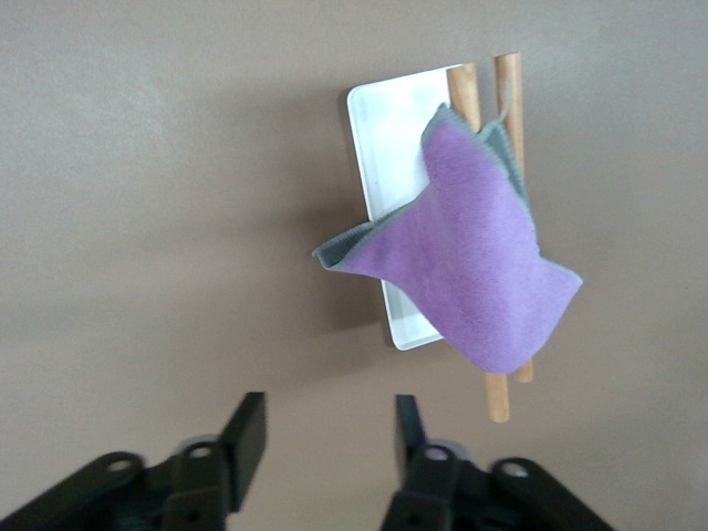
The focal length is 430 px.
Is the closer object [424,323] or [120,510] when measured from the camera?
[120,510]

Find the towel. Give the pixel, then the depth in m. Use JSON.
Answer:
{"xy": [477, 277], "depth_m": 0.261}

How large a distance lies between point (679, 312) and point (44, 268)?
2.142 feet

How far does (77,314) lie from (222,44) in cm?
23.6

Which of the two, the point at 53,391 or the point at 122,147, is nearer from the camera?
the point at 122,147

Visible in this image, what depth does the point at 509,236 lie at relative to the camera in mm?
255

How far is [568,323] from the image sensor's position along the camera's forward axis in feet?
1.545

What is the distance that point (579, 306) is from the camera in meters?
0.467

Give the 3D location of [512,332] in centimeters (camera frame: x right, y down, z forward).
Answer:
(10.1, 4.1, 27.9)

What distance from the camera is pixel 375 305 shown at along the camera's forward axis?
1.325 ft

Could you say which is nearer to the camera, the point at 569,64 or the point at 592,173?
the point at 569,64

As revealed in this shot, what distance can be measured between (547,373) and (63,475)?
49.7 cm

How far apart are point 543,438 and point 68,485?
21.22 inches

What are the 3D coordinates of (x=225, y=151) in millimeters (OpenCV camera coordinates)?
(-101, -91, 325)

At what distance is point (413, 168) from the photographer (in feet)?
1.190

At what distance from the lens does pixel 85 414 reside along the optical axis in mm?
368

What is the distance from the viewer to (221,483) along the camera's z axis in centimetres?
10.2

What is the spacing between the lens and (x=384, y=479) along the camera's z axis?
0.481 m
